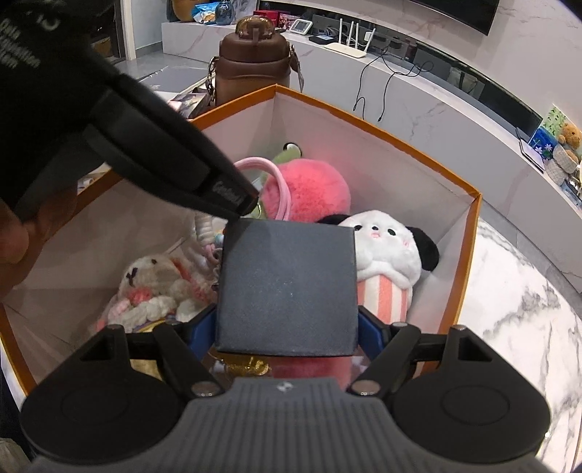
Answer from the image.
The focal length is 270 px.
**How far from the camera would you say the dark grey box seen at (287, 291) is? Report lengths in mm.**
~124 mm

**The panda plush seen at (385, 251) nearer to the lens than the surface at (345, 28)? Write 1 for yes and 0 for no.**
1

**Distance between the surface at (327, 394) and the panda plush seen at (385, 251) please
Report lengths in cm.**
~16 cm

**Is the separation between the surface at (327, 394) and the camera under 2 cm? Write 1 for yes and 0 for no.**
0

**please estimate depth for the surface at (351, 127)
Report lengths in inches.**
~9 in

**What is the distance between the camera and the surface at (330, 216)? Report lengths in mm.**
~234 mm

